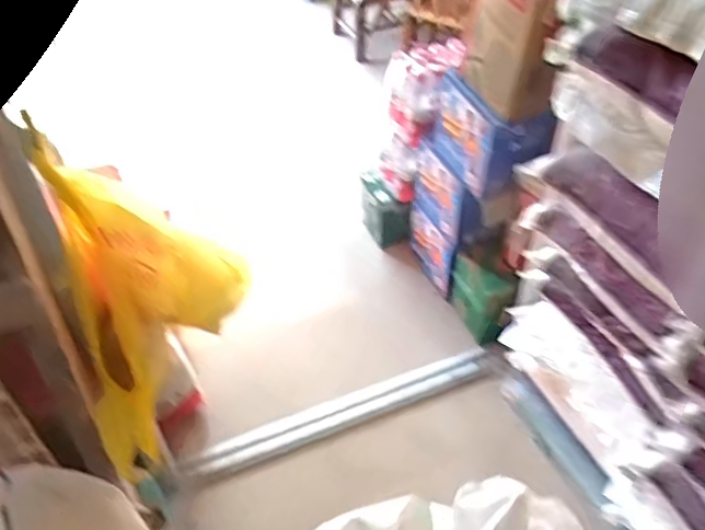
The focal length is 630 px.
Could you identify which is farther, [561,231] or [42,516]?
[561,231]

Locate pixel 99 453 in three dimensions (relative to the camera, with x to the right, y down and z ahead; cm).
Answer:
(-41.5, 31.0, 103.1)

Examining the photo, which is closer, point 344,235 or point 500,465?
point 500,465

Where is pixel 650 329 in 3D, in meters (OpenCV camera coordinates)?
(0.497, 0.107, 1.048)

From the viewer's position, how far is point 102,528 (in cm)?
101.7

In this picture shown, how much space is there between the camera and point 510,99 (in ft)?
4.862

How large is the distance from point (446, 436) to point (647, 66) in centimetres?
105.9

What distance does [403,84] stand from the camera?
171.6 cm

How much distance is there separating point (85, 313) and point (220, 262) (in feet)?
0.744

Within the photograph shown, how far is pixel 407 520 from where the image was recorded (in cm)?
60.6

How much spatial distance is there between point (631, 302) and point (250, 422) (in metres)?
1.071

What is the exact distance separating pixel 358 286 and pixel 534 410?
627mm

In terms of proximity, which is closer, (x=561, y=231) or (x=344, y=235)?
(x=561, y=231)

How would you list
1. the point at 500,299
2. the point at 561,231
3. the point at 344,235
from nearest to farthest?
the point at 561,231 < the point at 500,299 < the point at 344,235

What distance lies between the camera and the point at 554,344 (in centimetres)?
141.9

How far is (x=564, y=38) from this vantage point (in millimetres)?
1047

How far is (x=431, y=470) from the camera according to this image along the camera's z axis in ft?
5.327

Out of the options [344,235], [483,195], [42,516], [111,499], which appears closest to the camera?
[42,516]

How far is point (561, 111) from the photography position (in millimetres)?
1107

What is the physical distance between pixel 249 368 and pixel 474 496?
4.397 ft

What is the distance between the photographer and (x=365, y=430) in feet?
5.462

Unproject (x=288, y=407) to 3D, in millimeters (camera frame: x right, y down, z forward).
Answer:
(-181, 405, 1780)

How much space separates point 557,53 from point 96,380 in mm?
946
